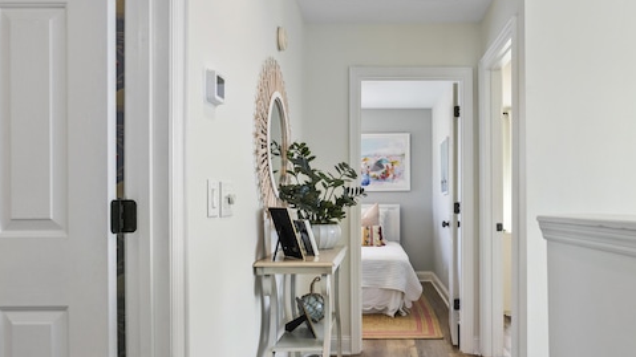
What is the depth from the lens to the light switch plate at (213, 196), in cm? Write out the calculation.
Edges: (213, 180), (213, 218)
True size across the view ≈ 12.6 cm
Size in pixels = 218 - 180 = 38 px
Focal length ≈ 440 px
Distance = focal length × true size / size in pixels = 440 × 12.6 / 38 = 145.9 cm
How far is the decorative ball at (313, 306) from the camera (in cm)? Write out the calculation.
Edges: (313, 292), (313, 323)
True size across the view ≈ 15.3 cm
Size in pixels = 323 - 292 = 31 px
Distance = focal length × true size / size in pixels = 440 × 15.3 / 31 = 217.2 cm
